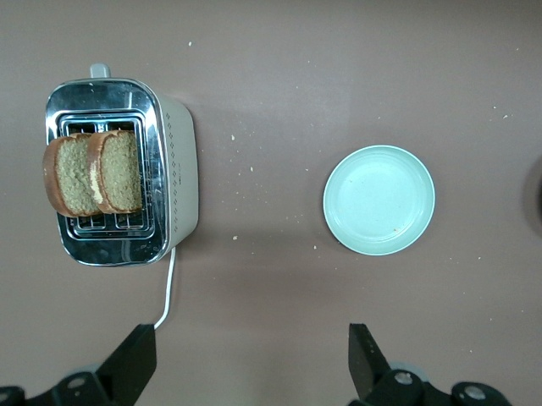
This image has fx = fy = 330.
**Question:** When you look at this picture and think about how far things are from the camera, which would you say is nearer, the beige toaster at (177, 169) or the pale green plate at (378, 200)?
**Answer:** The beige toaster

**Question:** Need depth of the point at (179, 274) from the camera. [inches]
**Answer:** 24.9in

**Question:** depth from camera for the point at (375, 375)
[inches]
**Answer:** 4.5in

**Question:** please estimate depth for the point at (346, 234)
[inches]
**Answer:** 23.8in

